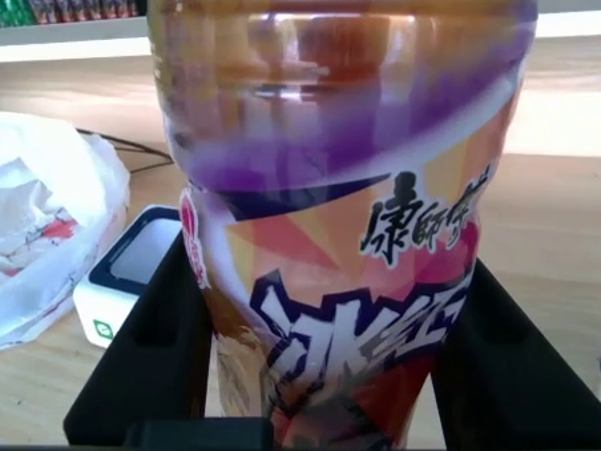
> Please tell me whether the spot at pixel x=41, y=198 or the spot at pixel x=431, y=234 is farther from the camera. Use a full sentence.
Between the spot at pixel x=41, y=198 and the spot at pixel x=431, y=234, the greater distance from the camera belongs to the spot at pixel x=41, y=198.
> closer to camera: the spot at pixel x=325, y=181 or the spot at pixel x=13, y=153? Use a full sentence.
In the comparison between the spot at pixel x=325, y=181 and the spot at pixel x=13, y=153, the closer to the camera is the spot at pixel x=325, y=181.
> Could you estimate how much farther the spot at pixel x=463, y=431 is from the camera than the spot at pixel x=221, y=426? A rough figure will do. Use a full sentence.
Measured from the camera, the spot at pixel x=463, y=431 sits behind the spot at pixel x=221, y=426 by 0.02 m.
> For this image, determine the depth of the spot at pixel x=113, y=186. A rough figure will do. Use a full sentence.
Measured from the camera, the spot at pixel x=113, y=186 is 0.47 m away.
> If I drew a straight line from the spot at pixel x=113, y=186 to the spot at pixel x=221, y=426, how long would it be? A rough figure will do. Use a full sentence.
The distance from the spot at pixel x=113, y=186 to the spot at pixel x=221, y=426 is 0.46 m.
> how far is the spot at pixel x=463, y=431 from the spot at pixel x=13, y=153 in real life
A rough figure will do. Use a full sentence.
In the real scene, the spot at pixel x=13, y=153 and the spot at pixel x=463, y=431 are separated by 0.57 m, point to point.
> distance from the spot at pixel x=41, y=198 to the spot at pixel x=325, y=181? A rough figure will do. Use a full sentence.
Taking depth into account, the spot at pixel x=41, y=198 and the spot at pixel x=325, y=181 are 0.59 m apart.
